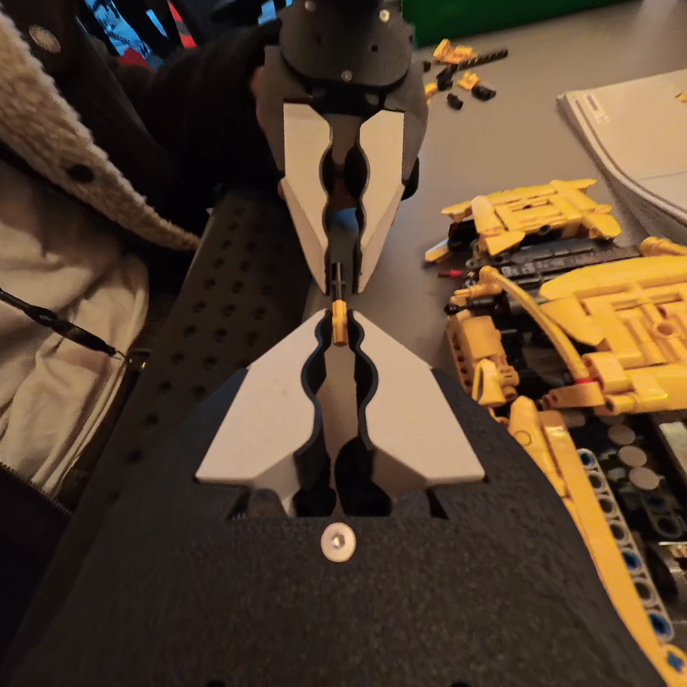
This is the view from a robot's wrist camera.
From where the picture was taken, the surface at column 546, row 377 is about 140 millimeters away.
From the viewpoint of this photo, the surface at column 667, row 136 is 230 millimeters away.
The 3D distance between the surface at column 317, row 25 and the surface at column 220, row 103 comes to 146 millimeters.
From the camera, the surface at column 463, row 204 is more distant than the surface at column 317, row 25 by 53 millimeters.
In this image, the depth of the surface at column 220, row 103 is roughly 256 millimeters.
